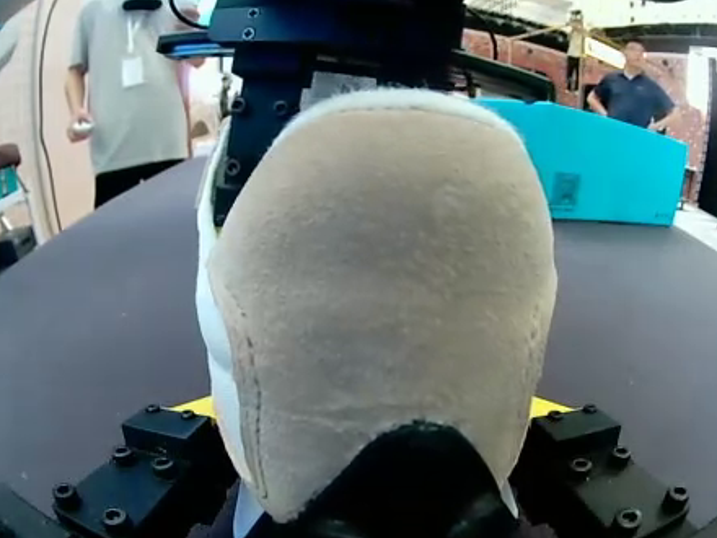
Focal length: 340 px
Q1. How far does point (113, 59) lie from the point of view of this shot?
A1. Around 73.8 centimetres.

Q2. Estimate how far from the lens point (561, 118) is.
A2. I'd estimate 31.2 centimetres.

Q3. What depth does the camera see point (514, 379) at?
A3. Its depth is about 5.7 centimetres.

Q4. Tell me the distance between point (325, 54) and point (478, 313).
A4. About 8.6 centimetres apart.

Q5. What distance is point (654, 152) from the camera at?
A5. 32.6 centimetres, roughly.

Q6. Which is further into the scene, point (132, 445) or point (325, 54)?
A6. Looks like point (325, 54).

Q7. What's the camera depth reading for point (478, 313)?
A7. I'd say 5.5 centimetres.

